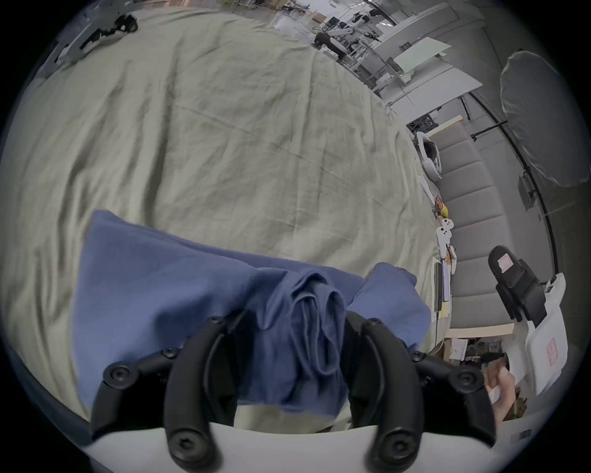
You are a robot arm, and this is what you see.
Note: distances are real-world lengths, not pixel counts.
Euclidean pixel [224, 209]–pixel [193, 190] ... 3.2 cm.
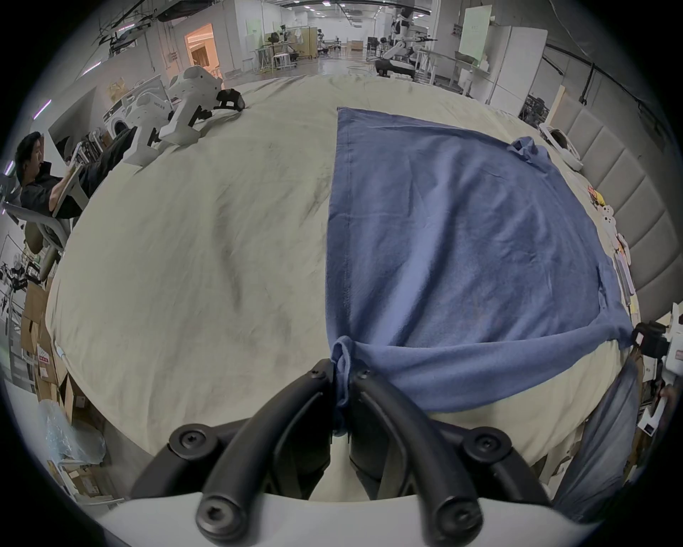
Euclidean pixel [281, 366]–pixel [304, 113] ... 42.1 cm.
